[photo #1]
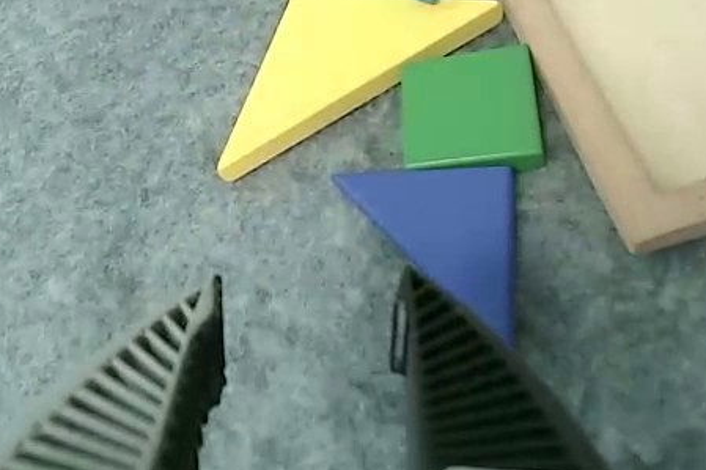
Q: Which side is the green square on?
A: right
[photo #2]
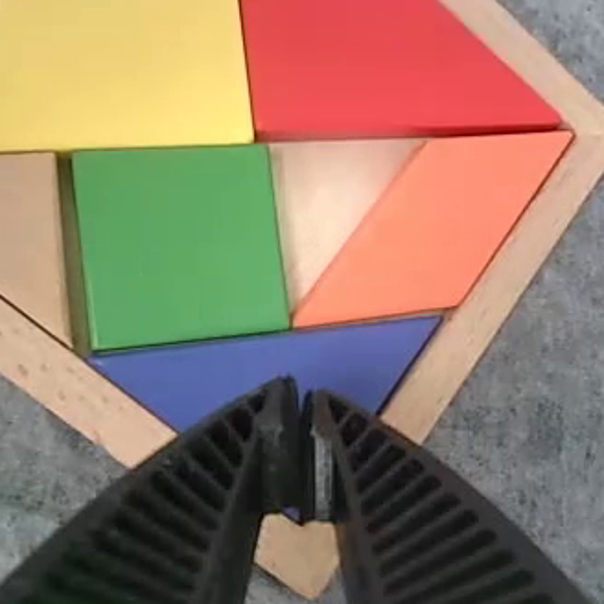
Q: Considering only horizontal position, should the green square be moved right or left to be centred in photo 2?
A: right
